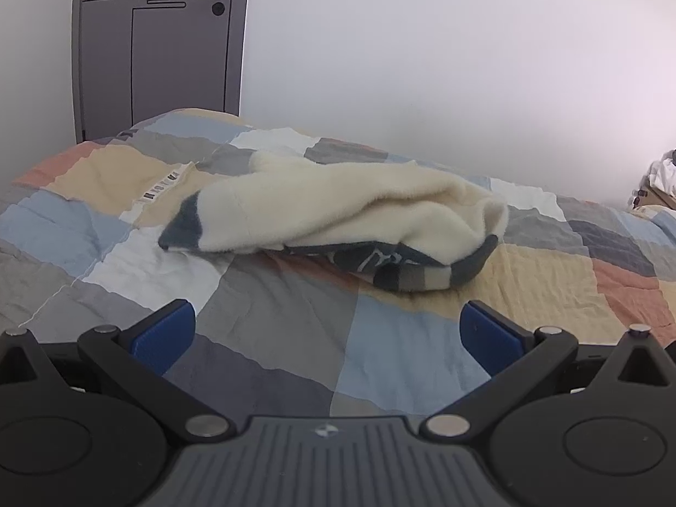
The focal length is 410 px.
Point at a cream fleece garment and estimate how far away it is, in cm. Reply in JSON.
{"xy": [352, 210], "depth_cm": 57.4}
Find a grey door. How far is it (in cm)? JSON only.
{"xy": [160, 3], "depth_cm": 145.1}
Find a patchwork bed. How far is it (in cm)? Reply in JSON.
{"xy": [401, 358], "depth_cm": 47.5}
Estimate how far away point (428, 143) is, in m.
1.45
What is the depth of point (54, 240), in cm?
55.4
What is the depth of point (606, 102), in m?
1.19
